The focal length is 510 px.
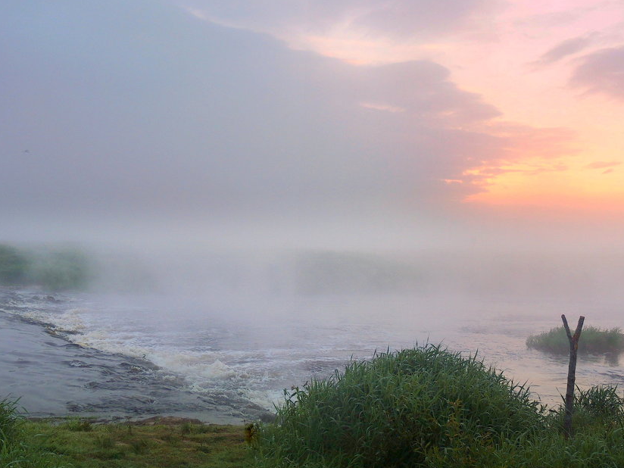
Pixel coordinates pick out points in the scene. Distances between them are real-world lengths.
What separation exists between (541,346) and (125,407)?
17231 mm

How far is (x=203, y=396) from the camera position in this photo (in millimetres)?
13554

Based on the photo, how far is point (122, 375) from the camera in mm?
15368

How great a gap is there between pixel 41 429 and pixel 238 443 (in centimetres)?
293

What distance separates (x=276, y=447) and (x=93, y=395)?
28.5 ft

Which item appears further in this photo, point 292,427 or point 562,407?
point 562,407

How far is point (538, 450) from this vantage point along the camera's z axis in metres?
5.46

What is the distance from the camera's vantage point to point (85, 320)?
2664 cm

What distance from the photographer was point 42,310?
92.3 ft

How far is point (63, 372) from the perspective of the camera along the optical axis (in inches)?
606

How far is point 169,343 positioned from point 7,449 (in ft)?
56.5

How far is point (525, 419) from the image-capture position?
22.5 ft

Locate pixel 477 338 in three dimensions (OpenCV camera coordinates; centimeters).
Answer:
(786, 495, 2472)

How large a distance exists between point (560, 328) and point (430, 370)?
61.4 ft

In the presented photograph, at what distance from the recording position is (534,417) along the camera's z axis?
7124 mm

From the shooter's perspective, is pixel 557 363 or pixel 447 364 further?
pixel 557 363

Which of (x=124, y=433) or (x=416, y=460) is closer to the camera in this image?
(x=416, y=460)

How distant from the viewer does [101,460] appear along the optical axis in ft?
21.2

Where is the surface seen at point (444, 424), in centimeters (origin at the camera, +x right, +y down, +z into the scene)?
(160, 230, 628)

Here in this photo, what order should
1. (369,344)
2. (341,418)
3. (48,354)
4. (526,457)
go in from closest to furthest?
(526,457), (341,418), (48,354), (369,344)

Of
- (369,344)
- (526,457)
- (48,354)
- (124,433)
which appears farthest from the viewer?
(369,344)

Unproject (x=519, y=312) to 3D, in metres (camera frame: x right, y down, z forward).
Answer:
(14.22, 5.37, 35.62)

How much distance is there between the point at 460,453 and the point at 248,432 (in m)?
3.23
